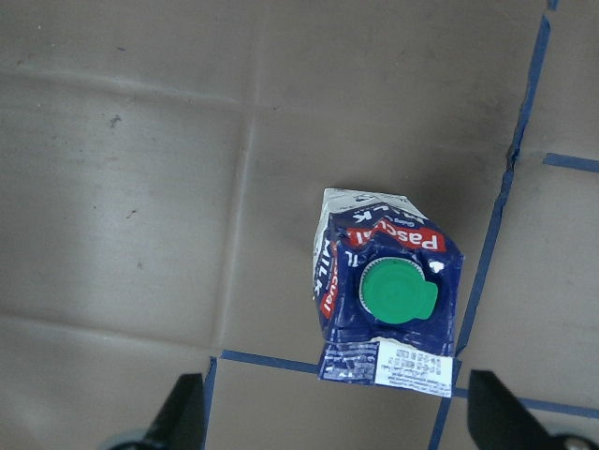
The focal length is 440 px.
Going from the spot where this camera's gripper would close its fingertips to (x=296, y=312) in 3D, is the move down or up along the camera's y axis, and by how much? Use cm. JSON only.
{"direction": "down", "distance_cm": 2.8}

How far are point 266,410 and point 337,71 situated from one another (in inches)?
13.23

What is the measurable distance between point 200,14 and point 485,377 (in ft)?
1.164

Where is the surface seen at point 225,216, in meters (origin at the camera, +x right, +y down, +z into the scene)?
(-0.071, -0.008, 0.405)

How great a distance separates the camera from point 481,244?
405 mm

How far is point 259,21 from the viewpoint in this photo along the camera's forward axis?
369mm

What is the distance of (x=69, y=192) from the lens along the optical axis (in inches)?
15.90

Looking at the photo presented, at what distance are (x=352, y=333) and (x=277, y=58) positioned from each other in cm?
25.6

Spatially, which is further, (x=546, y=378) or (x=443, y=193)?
(x=546, y=378)

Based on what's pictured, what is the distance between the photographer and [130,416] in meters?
0.451

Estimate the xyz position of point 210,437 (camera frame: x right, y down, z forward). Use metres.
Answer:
(-0.095, 0.221, 0.454)

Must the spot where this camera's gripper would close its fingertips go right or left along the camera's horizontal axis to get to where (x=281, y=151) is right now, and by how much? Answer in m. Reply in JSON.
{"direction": "left", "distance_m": 0.030}

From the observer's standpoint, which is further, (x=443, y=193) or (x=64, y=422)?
(x=64, y=422)

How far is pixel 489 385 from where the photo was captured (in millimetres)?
132

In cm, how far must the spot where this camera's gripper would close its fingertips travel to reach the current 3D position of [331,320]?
5.8

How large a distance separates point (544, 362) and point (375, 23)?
35.8cm

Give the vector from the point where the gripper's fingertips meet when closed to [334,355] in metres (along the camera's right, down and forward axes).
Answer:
(0.005, 0.007, 0.057)

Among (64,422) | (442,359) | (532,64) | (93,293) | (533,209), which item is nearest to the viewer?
(442,359)

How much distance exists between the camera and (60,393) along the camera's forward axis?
44.7cm

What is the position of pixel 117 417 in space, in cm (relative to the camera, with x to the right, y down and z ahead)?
(-19.1, 20.0, 45.2)

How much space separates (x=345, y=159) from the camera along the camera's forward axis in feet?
1.285

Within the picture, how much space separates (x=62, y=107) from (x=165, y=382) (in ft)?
0.922

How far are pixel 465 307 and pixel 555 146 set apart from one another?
167 mm

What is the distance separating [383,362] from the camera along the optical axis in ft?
0.732

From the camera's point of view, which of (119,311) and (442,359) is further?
(119,311)

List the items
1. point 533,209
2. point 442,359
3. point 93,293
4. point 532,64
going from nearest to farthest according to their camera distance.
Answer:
point 442,359, point 532,64, point 533,209, point 93,293

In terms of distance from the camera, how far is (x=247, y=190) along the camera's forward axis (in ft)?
1.311
